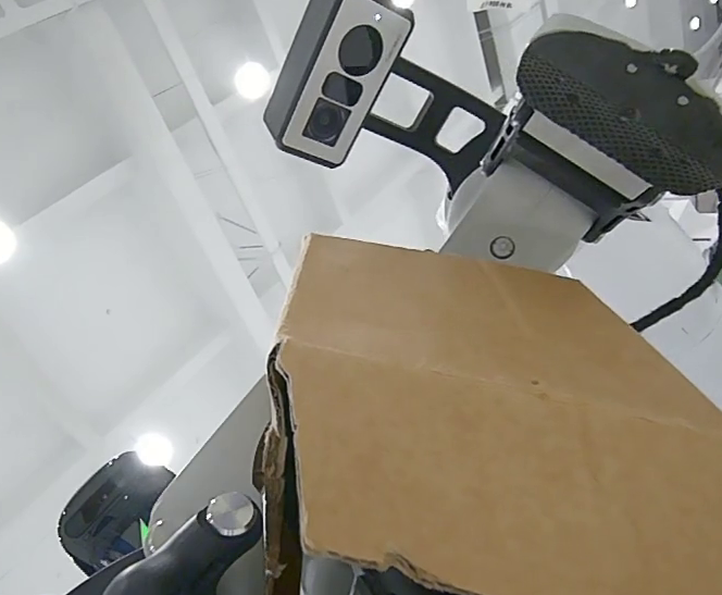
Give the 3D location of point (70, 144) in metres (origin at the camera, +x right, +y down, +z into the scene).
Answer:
(-1.872, -0.958, 3.235)

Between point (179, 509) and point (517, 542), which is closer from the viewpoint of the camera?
point (517, 542)

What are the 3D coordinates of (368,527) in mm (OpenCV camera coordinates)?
(0, 31, 66)

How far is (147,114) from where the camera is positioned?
3335mm

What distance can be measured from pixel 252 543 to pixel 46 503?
13.976 feet

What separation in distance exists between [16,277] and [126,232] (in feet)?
2.39

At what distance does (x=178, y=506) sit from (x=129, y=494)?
568 millimetres

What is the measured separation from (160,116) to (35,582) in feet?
11.31

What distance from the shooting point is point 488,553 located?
0.07m

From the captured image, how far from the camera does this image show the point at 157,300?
3509 mm

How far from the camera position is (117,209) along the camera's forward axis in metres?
3.34

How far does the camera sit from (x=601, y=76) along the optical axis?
12.7cm

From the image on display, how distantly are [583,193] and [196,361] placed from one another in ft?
12.28

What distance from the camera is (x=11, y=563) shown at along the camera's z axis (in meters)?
3.30

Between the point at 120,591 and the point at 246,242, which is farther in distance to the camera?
the point at 246,242

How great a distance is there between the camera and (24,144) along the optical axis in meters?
3.12

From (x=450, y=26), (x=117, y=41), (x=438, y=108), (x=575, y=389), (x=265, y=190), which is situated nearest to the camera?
(x=575, y=389)

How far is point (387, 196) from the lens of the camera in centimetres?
430.0

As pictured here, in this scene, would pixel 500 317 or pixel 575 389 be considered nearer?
pixel 575 389

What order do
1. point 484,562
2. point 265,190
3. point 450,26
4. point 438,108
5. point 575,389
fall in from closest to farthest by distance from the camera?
1. point 484,562
2. point 575,389
3. point 438,108
4. point 265,190
5. point 450,26

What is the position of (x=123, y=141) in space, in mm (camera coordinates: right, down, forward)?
(-1582, -992, 3368)

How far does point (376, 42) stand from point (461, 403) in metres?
0.17

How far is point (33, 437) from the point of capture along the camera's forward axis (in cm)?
330.3
